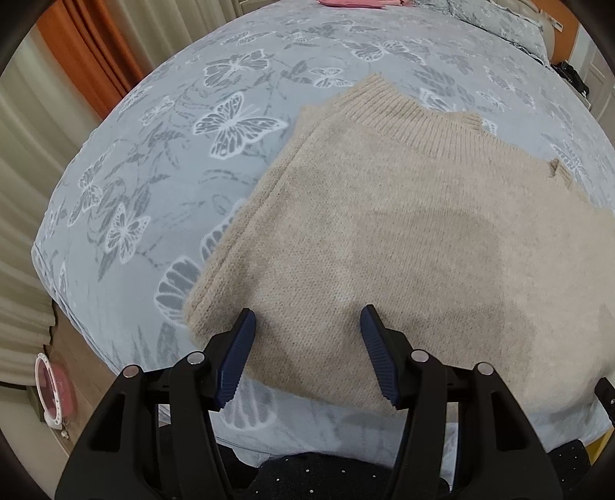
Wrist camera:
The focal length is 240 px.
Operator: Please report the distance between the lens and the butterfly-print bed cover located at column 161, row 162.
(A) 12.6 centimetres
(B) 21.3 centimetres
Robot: (B)
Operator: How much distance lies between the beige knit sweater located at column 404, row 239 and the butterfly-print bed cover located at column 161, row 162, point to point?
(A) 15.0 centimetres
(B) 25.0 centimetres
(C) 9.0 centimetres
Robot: (B)
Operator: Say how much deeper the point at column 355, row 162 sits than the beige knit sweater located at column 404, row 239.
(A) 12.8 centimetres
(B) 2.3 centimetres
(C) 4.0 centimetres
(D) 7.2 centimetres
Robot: (B)
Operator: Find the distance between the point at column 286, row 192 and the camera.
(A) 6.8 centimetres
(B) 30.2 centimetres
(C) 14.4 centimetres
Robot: (C)
